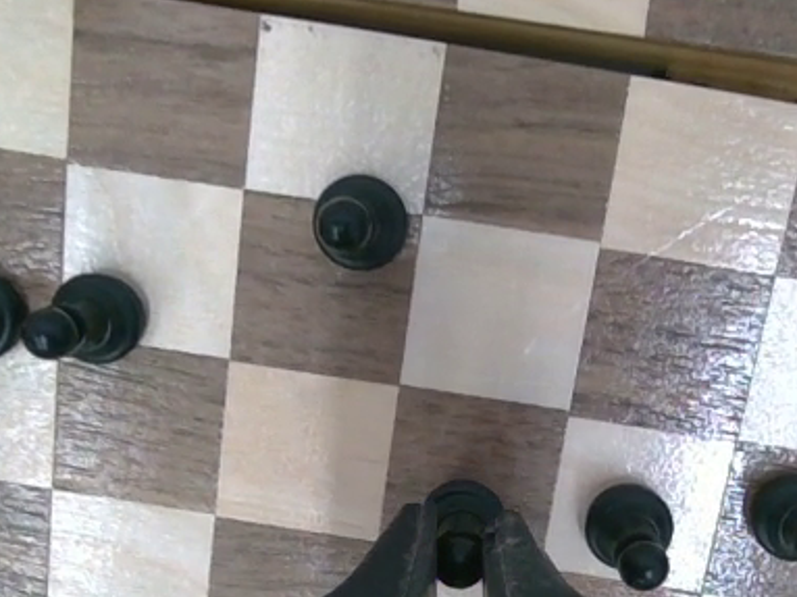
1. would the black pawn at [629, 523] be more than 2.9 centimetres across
Nope.
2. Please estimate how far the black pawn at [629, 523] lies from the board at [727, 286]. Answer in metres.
0.044 metres.
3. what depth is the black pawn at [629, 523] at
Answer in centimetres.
15.5 centimetres.
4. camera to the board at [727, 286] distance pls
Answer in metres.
0.155 metres.
